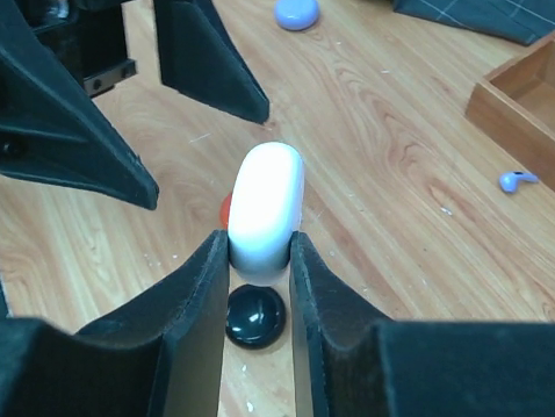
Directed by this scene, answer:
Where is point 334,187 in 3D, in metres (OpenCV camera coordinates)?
(0.051, -0.019, 0.399)

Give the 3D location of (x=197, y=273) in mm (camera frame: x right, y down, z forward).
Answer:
(-18, 15, 105)

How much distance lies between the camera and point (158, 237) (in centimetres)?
39.4

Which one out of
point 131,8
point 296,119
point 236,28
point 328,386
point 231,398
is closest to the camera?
point 328,386

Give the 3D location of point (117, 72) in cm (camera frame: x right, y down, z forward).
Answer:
(-8.9, -7.6, 24.7)

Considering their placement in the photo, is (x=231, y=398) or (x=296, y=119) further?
(x=296, y=119)

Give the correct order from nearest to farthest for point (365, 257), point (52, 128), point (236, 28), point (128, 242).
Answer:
point (52, 128)
point (365, 257)
point (128, 242)
point (236, 28)

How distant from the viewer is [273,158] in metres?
0.143

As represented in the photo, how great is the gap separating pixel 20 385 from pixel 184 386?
0.149 ft

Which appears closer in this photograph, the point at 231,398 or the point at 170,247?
the point at 231,398

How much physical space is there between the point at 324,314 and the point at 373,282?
11.22 inches

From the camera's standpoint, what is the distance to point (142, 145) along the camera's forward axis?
0.444 metres

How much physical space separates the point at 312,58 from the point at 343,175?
5.92 inches

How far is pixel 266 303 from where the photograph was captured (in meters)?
0.337

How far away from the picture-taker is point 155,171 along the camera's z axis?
42.8 centimetres

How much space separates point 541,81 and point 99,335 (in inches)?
18.59

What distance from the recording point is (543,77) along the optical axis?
419mm

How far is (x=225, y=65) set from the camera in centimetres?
23.2

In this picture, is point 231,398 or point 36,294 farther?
point 36,294

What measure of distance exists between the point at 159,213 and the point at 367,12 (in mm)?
322

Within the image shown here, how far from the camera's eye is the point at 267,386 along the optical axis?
12.97 inches

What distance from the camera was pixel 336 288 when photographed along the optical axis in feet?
0.316

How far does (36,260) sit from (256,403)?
22.7 centimetres
